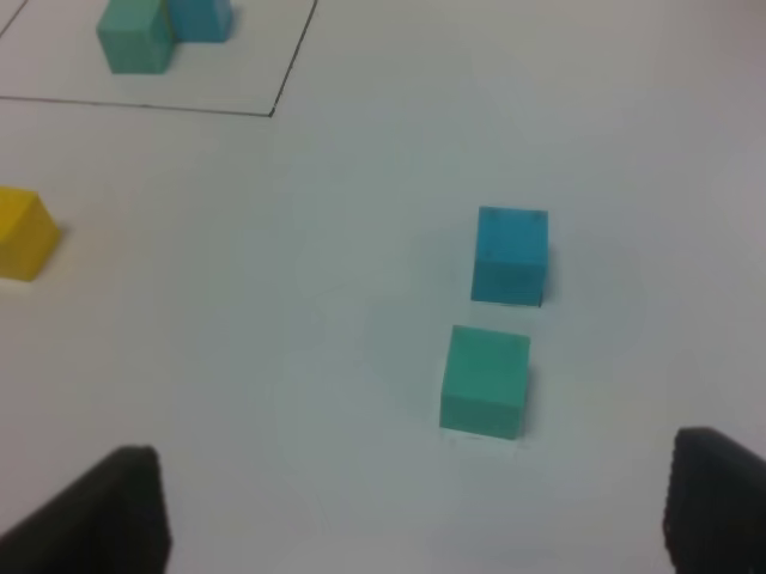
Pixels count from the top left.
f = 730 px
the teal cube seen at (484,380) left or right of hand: right
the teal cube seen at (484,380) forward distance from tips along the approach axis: 0.212 meters
